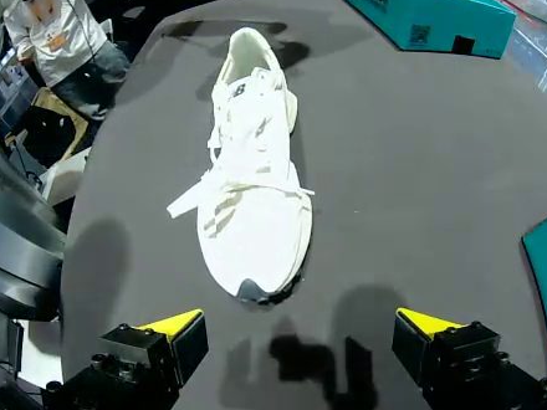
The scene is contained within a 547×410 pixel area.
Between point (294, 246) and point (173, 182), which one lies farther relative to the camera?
point (173, 182)

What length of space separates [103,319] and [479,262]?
1.407ft

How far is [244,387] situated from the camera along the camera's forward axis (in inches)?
7.72

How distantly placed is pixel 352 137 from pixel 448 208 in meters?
0.14

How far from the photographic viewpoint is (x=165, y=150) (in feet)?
1.18

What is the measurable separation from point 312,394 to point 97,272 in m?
0.29

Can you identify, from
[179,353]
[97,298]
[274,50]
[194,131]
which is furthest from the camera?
[274,50]

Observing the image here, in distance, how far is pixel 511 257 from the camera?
19.7cm

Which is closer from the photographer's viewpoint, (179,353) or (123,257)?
(179,353)

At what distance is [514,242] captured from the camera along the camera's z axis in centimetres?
20.4

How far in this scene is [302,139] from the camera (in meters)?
0.32

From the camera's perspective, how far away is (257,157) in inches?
9.24

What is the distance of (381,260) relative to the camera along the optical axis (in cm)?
23.2

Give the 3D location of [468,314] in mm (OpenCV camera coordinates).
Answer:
(184, 104, 185)

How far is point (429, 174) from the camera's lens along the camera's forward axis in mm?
266

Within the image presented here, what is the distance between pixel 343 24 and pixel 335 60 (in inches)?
7.39

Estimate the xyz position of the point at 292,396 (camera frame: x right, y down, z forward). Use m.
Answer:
(0.013, 0.167, 0.185)

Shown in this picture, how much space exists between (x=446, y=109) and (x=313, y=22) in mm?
382

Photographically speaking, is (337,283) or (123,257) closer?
(337,283)

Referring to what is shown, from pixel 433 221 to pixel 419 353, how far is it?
205 mm

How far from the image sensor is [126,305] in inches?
9.99

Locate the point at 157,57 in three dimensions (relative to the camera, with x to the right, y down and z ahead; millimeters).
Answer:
(-304, -376, 552)

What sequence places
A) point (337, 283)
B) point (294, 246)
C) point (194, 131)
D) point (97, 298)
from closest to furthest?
point (294, 246)
point (337, 283)
point (97, 298)
point (194, 131)
